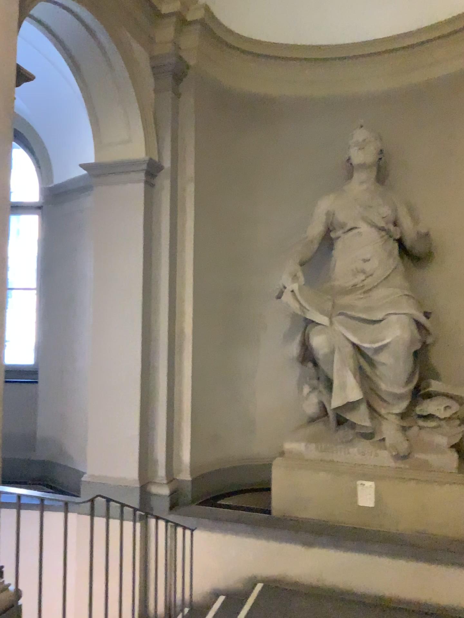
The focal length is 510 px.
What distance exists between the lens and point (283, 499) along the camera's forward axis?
14.9 feet

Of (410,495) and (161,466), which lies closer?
(410,495)

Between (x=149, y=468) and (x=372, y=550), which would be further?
(x=149, y=468)

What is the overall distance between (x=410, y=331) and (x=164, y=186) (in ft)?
8.60

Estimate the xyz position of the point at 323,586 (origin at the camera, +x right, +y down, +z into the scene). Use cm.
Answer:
(76, 233, 421)

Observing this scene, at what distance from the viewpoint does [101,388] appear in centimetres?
482

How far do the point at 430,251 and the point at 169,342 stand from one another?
2.57 metres

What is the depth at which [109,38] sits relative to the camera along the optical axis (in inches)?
170

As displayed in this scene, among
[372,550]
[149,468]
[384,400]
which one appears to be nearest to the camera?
[372,550]

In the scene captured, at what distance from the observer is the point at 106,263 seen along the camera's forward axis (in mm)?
4883

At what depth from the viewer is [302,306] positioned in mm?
4535

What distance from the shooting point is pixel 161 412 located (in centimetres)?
484

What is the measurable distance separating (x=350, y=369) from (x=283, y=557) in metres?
1.66

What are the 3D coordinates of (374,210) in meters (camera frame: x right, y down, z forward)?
(1.38, -0.89, 4.96)

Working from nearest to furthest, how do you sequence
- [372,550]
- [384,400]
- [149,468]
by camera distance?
[372,550] < [384,400] < [149,468]

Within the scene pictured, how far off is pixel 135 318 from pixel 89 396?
0.87m

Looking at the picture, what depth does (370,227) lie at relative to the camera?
4895mm

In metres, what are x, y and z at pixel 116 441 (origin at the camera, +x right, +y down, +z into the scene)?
(-1.05, 1.28, 4.72)

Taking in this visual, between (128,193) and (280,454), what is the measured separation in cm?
281

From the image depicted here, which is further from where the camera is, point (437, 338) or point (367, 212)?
point (367, 212)

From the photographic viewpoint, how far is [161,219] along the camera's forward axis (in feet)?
16.2

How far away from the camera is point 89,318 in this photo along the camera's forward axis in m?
4.96

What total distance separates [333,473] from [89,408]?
90.5 inches
